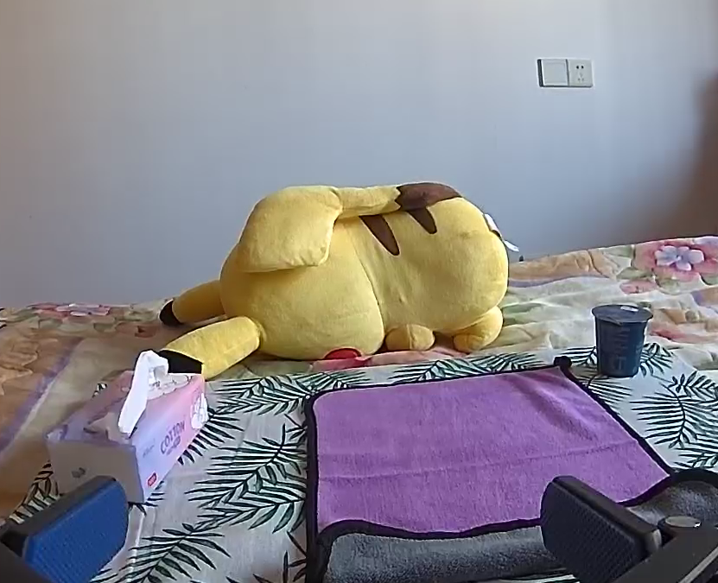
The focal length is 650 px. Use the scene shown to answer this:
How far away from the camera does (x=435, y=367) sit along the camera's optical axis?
0.712 m

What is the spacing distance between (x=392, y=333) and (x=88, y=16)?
1.428 metres

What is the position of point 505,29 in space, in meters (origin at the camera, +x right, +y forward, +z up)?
(0.421, 1.716, 0.757)

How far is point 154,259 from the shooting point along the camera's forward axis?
5.981ft

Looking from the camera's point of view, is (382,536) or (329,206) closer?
(382,536)

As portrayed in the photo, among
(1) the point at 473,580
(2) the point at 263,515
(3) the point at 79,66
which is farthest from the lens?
(3) the point at 79,66

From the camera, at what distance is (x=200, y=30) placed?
1.664 m

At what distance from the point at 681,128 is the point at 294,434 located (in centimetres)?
175.9

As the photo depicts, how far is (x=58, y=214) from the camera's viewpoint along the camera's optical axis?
1764 mm

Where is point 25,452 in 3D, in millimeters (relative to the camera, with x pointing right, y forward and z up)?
(-333, 567, -157)

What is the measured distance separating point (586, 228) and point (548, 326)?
3.644 ft

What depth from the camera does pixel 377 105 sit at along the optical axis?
1.754m

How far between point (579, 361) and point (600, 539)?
2.079ft

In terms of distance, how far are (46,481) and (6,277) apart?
1.566 meters

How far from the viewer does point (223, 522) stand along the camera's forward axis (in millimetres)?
428

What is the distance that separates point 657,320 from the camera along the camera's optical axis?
866 millimetres

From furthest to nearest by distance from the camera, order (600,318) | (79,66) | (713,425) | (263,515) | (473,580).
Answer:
(79,66) → (600,318) → (713,425) → (263,515) → (473,580)

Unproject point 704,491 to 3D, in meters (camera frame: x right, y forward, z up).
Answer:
(0.238, 0.379, -0.132)

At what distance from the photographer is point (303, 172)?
178.7cm

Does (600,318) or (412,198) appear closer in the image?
(600,318)

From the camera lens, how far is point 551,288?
103.9cm

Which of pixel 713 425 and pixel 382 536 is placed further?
pixel 713 425

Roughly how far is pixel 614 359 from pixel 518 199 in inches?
49.44
